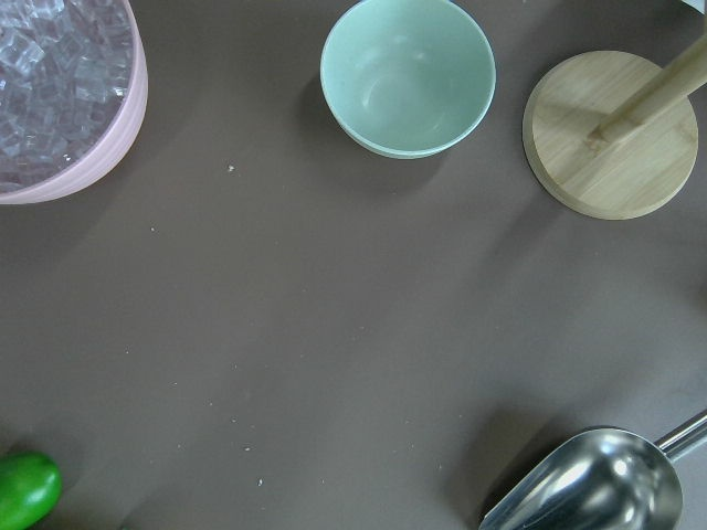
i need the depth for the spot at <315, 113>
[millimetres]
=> Its depth is about 441 millimetres.
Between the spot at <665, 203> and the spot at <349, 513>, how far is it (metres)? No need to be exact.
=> Just about 0.37 metres.
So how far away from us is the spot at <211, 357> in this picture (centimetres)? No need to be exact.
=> It's 41 centimetres away.
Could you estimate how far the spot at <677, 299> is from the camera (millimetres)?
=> 427 millimetres, roughly.
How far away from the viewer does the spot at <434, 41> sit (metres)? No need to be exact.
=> Approximately 0.42 metres.
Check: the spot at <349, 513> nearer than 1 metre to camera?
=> yes
